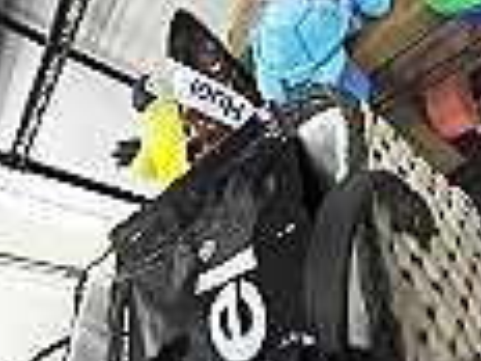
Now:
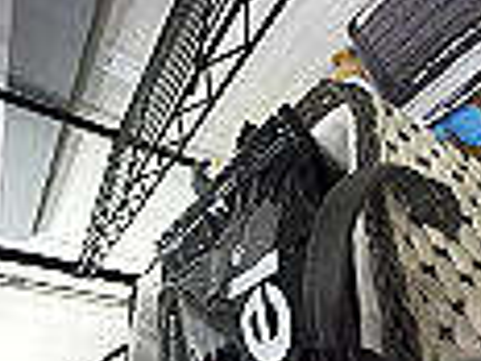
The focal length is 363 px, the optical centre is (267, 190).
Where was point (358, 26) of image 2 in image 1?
out of view
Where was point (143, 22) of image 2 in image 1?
out of view
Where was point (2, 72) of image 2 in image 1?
out of view
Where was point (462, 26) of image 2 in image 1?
out of view
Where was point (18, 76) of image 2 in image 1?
out of view
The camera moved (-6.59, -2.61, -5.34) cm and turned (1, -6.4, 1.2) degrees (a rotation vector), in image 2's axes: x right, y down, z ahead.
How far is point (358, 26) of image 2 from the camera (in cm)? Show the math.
In image 1: out of view, so can't triangulate
Depth ~ 53.2 cm
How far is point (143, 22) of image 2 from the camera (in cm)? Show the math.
In image 1: out of view, so can't triangulate
Depth ~ 65.4 cm
